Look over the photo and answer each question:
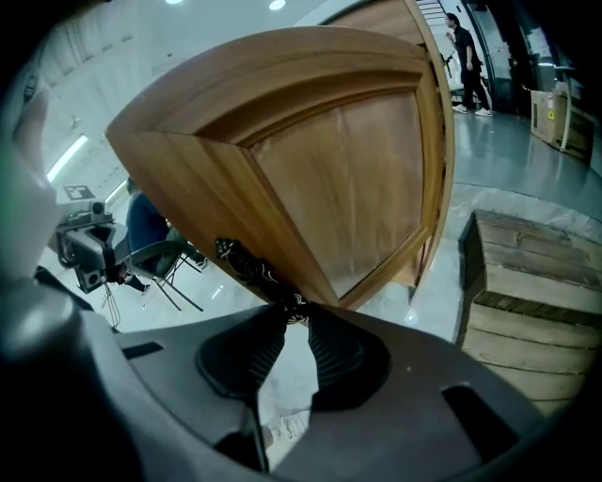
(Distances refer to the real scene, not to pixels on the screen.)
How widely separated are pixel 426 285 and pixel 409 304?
0.357 ft

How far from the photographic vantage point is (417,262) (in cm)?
41.7

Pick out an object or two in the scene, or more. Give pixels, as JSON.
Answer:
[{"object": "door panel", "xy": [339, 180]}]

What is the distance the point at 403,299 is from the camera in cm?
46.7

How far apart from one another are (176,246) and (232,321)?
1149 mm

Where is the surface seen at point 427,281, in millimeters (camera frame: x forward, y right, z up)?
(458, 524, -176)

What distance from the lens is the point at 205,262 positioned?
1275 millimetres

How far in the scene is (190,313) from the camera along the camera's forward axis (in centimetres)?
89.2

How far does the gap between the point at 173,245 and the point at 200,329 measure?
1.142 meters

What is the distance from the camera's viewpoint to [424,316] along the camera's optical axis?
38.7 centimetres

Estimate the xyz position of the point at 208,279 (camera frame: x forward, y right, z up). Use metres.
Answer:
(1.076, -0.787, -0.352)

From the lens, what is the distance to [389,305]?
48.3 centimetres

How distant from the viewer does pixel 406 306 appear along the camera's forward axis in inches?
17.59

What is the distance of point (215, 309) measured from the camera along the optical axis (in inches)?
32.63
